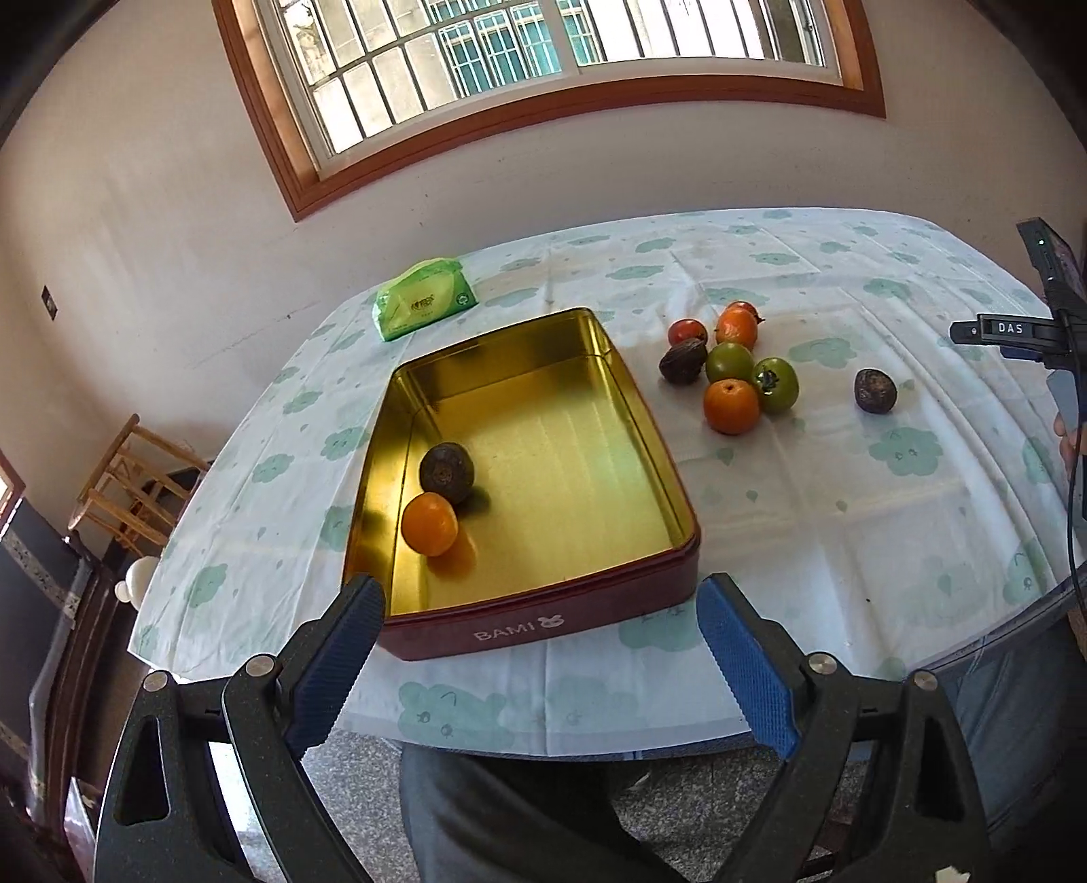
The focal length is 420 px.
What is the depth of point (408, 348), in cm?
47.9
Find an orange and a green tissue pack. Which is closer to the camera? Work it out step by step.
Orange: at (428, 528), depth ≈ 23.8 cm
Green tissue pack: at (428, 293), depth ≈ 49.3 cm
Depths: 23.8 < 49.3
Closer: orange
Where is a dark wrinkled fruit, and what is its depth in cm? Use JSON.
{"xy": [874, 390], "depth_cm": 22.1}
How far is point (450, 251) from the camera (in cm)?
91.6
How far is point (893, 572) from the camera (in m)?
0.159
